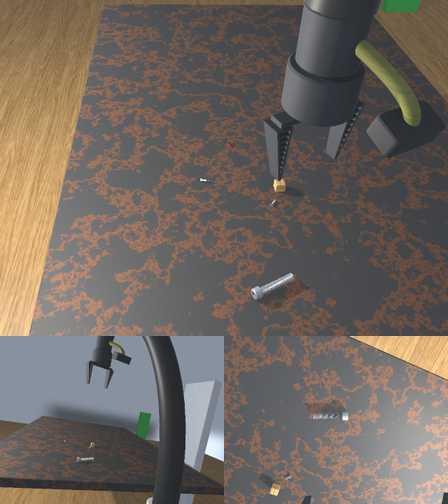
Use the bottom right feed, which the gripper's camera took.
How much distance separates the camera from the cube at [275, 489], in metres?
It's roughly 0.447 m from the lens.
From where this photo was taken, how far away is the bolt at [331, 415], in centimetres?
Estimated at 40.1 cm.
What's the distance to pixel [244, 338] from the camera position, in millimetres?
Looks like 360 mm.
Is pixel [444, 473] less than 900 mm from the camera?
Yes
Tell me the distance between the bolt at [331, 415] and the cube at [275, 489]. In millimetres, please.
approx 234 mm
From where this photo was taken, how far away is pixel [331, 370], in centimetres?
Roughly 38.4 cm from the viewpoint.
